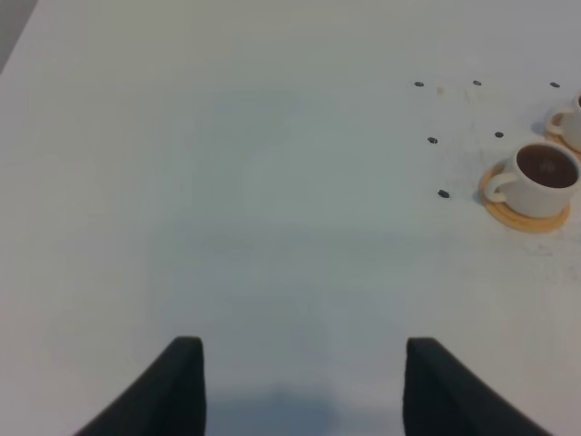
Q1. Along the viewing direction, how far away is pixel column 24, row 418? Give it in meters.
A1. 0.307 m

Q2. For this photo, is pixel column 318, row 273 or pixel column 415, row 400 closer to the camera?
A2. pixel column 415, row 400

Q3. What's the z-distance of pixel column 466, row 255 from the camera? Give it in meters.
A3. 0.390 m

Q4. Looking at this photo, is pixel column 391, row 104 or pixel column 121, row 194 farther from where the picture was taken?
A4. pixel column 391, row 104

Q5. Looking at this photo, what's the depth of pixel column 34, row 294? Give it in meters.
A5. 0.353 m

